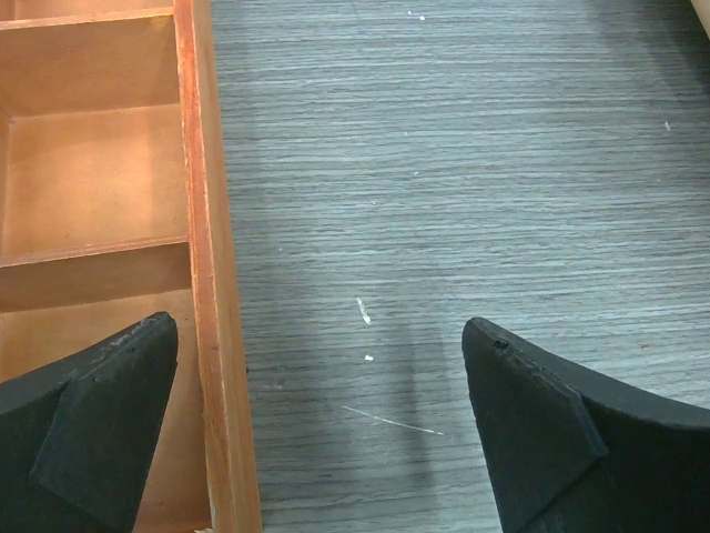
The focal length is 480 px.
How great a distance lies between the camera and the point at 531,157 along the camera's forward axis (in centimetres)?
20.9

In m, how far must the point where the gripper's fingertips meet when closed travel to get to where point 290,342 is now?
0.031

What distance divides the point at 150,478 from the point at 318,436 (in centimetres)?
5.7

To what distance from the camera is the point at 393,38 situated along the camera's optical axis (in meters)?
0.225

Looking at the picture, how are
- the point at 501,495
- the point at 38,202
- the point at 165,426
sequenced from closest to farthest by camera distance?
the point at 501,495 → the point at 165,426 → the point at 38,202

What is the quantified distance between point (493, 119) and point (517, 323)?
0.298 feet

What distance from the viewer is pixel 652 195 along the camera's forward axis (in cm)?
20.7

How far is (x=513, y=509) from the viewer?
11.2 cm

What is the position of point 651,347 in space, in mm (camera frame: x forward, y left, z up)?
(186, -112, -30)

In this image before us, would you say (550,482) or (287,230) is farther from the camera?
(287,230)

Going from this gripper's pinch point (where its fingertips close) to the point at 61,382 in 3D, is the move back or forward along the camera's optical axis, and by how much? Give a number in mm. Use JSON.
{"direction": "back", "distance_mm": 62}

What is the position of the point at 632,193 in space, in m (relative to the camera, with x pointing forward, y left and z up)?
(0.207, -0.116, 0.031)

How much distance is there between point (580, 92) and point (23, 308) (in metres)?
0.247

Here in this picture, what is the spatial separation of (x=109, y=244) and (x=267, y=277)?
2.42 inches

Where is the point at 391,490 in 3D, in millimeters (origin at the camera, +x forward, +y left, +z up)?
(162, -12, -76)

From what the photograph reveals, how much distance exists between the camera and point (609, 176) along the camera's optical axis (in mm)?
209

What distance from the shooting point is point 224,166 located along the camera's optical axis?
19.3cm

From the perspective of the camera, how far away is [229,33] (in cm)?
21.9

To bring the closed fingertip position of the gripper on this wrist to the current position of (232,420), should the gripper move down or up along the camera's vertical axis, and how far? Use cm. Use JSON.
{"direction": "down", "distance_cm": 2.4}

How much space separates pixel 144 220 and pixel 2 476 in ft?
0.427

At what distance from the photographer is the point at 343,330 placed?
17.9 cm

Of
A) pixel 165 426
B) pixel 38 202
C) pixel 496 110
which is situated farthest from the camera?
pixel 496 110

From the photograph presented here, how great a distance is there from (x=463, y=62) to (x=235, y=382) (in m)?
0.173

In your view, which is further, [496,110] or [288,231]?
[496,110]

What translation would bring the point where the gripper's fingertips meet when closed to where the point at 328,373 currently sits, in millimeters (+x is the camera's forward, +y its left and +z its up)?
(24, -2, -20)

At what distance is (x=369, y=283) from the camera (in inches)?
7.30
